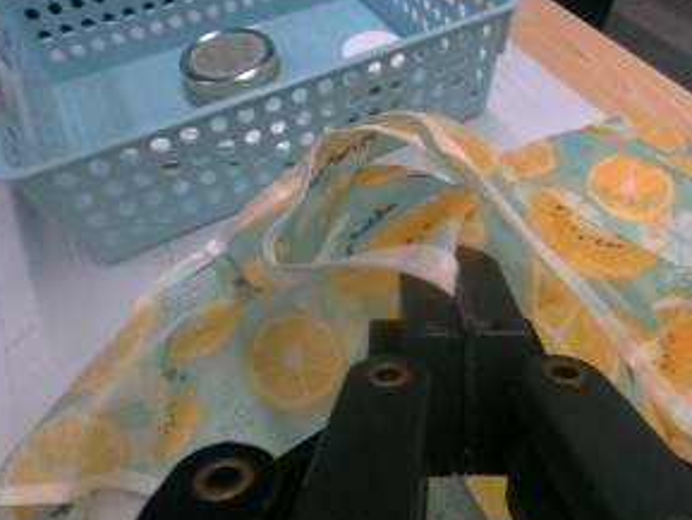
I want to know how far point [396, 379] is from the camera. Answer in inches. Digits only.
2.8
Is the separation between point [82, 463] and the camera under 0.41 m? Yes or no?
Yes
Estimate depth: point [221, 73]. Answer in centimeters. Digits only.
36.8
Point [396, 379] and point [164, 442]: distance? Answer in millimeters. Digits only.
194
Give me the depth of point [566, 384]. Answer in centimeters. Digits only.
6.7
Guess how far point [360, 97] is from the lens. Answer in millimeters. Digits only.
294
